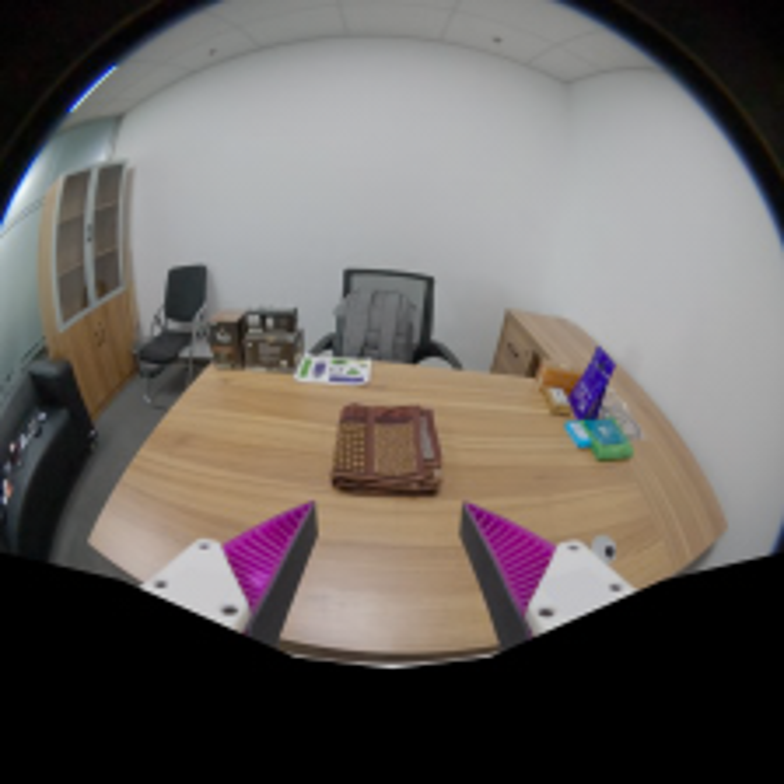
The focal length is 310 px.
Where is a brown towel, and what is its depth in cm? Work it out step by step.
Pixel: (376, 449)
Endpoints: (337, 448), (439, 448)
Apparent span = 439 - 337 = 102 px
Physical span ≈ 18.4 cm
Depth = focal length · physical span / apparent span = 310 · 18.4 / 102 = 55.9 cm
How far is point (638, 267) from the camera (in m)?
0.969
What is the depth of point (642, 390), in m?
0.959
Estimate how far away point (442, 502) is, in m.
0.490
